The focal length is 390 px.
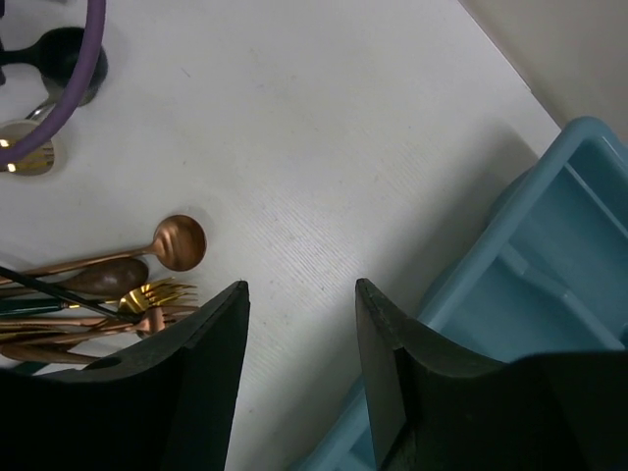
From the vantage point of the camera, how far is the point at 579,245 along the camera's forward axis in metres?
0.418

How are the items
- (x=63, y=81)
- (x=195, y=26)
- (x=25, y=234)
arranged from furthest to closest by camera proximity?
1. (x=195, y=26)
2. (x=25, y=234)
3. (x=63, y=81)

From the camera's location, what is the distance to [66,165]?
324 mm

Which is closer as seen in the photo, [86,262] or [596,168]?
[86,262]

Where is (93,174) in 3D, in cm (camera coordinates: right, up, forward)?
(-19.0, 5.5, 32.9)

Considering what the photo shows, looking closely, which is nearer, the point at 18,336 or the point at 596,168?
the point at 18,336

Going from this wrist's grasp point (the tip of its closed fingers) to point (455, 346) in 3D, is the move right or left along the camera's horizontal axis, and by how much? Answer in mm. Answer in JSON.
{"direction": "right", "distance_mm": 35}

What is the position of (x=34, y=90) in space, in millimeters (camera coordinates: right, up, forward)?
(-234, 123, 320)

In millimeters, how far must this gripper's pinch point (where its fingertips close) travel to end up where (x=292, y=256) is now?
219

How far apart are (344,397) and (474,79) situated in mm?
360

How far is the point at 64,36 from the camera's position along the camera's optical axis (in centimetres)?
29.1

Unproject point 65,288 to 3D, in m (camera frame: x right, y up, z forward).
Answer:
(-0.208, -0.042, 0.318)

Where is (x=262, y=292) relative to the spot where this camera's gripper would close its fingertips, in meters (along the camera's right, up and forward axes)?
(-0.044, -0.031, 0.212)

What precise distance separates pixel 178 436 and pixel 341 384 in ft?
1.065

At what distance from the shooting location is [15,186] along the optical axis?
31.6 centimetres

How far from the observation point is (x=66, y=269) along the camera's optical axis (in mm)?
318

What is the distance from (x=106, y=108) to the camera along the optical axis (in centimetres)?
33.2

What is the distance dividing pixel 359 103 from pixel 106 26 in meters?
0.237

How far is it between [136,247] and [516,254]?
34.8cm

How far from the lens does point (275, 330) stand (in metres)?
0.363

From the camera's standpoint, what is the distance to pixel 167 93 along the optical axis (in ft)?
1.128

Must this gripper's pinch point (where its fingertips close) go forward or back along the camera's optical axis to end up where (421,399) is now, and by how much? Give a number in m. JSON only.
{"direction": "back", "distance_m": 0.091}

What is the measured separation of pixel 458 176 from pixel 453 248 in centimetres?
7.7

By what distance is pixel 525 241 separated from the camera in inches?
16.03

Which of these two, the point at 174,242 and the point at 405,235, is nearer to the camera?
the point at 174,242

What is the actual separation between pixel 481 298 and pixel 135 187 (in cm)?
34.4

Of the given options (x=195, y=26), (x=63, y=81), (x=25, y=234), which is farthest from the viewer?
(x=195, y=26)
